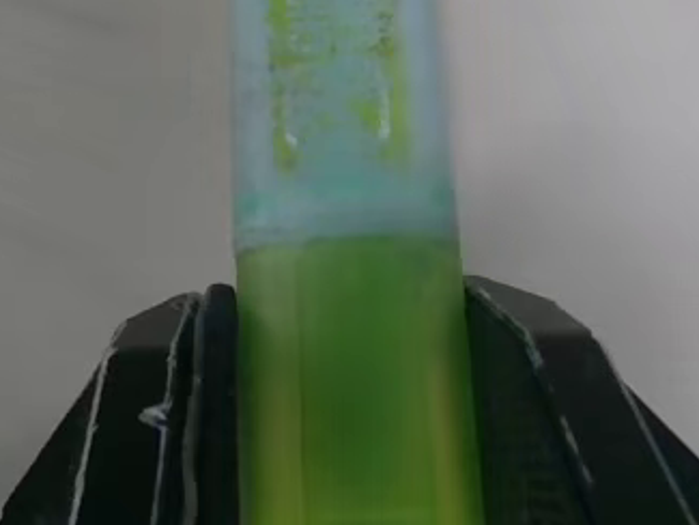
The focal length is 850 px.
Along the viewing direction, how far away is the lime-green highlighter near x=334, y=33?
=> 0.096 m
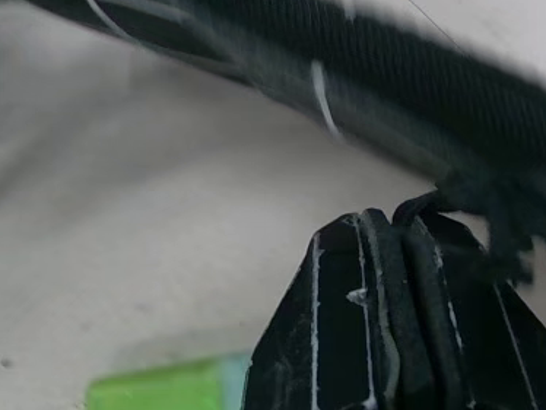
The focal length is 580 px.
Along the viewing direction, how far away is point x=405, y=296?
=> 0.068 m
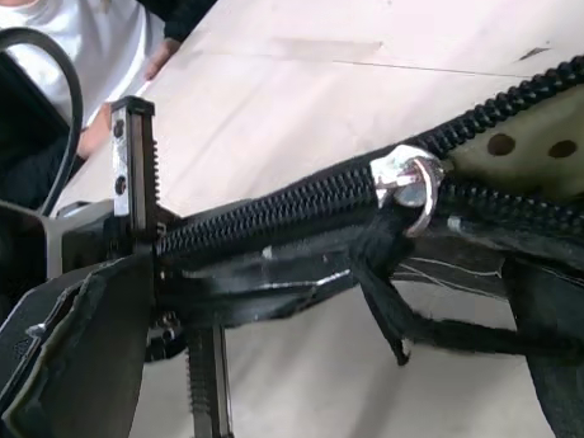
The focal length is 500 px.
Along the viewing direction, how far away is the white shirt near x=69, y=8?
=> 0.801 m
